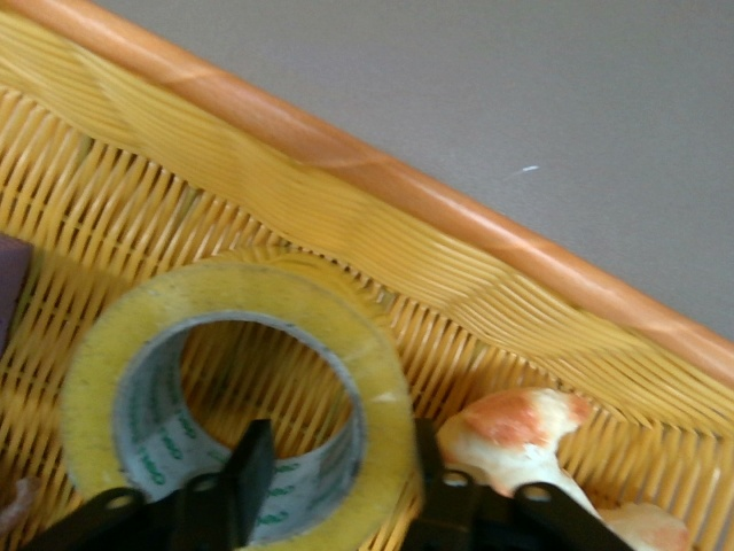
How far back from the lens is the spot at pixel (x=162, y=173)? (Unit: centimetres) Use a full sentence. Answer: Measured from the camera, the spot at pixel (x=162, y=173) is 17.0 cm away.
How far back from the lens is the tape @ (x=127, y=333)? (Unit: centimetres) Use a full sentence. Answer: Measured from the camera, the tape @ (x=127, y=333) is 12.3 cm away.
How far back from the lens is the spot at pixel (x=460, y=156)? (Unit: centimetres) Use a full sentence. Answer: Measured from the camera, the spot at pixel (x=460, y=156) is 17.7 cm away.
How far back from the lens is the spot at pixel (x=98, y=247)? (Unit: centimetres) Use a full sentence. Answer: Measured from the camera, the spot at pixel (x=98, y=247) is 17.6 cm away.
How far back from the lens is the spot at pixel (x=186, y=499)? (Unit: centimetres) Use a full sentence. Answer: Measured from the camera, the spot at pixel (x=186, y=499) is 10.8 cm away.
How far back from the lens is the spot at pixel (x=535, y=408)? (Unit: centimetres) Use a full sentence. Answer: Measured from the camera, the spot at pixel (x=535, y=408) is 15.6 cm away.
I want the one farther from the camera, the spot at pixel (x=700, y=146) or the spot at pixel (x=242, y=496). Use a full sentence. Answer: Depth comparison of the spot at pixel (x=700, y=146) and the spot at pixel (x=242, y=496): the farther is the spot at pixel (x=700, y=146).
